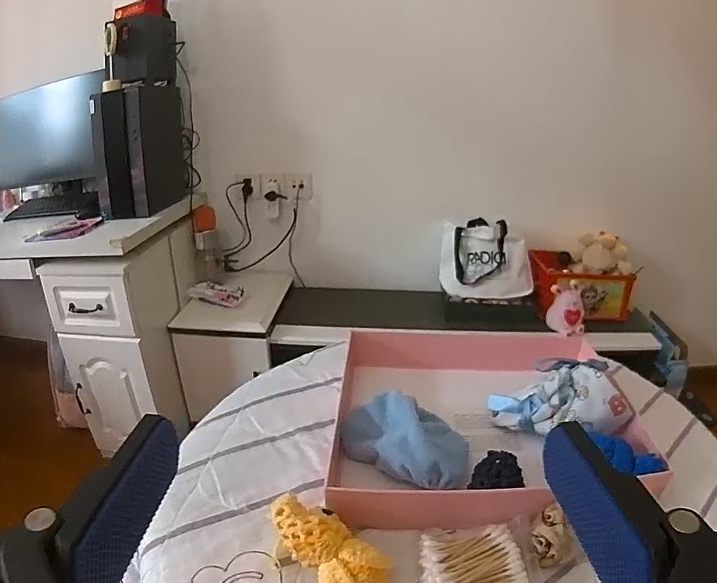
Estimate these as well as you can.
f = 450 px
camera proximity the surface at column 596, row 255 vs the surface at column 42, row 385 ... The surface at column 596, row 255.
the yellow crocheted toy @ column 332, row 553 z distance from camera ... 30 cm.
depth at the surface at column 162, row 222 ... 133 cm.
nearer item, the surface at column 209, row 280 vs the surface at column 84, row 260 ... The surface at column 84, row 260.
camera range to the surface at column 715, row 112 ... 133 cm.
